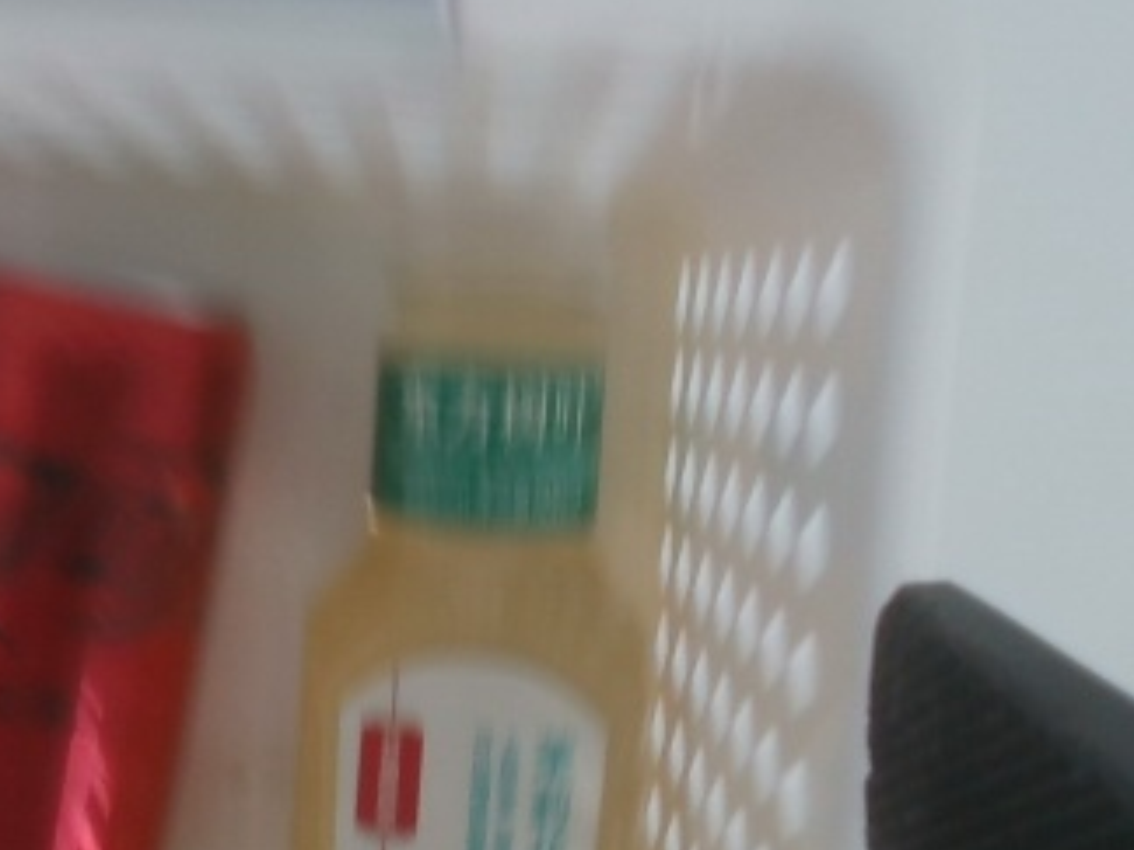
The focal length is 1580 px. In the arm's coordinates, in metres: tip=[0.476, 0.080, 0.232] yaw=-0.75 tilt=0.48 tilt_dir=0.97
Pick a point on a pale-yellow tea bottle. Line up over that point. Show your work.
Pale-yellow tea bottle: at (477, 690)
Spot straight below the gripper: (471, 557)
Gap right in the image: about 0.002 m
Gap up in the image: about -0.016 m
Image right, in the arm's axes = (cos(yaw), sin(yaw)) = (cos(-0.75), sin(-0.75)) = (0.732, -0.682)
Image up, in the arm's axes = (-sin(yaw), cos(yaw)) = (0.682, 0.732)
Move = gap right * image right + gap up * image up = 0.002 * (0.732, -0.682) + (-0.016) * (0.682, 0.732) = (-0.009, -0.013) m
Goal = tip + move = (0.476, 0.080) + (-0.009, -0.013) = (0.467, 0.067) m
Distance to move = sqrt((-0.009)^2 + (-0.013)^2) = 0.016 m
Lined up before moving (within 0.02 m)? 0.016 < 0.02, so yes
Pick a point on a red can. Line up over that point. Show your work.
Red can: at (54, 606)
Spot straight below the gripper: (471, 557)
Gap right in the image: about -0.067 m
Gap up in the image: about -0.001 m
Image right, in the arm's axes = (cos(yaw), sin(yaw)) = (cos(-0.75), sin(-0.75)) = (0.732, -0.682)
Image up, in the arm's axes = (-sin(yaw), cos(yaw)) = (0.682, 0.732)
Move = gap right * image right + gap up * image up = -0.067 * (0.732, -0.682) + (-0.001) * (0.682, 0.732) = (-0.050, 0.045) m
Goal = tip + move = (0.476, 0.080) + (-0.050, 0.045) = (0.426, 0.125) m
Distance to move = sqrt((-0.050)^2 + 0.045^2) = 0.067 m
Lined up before moving (within 0.02 m)? 0.067 >= 0.02, so no
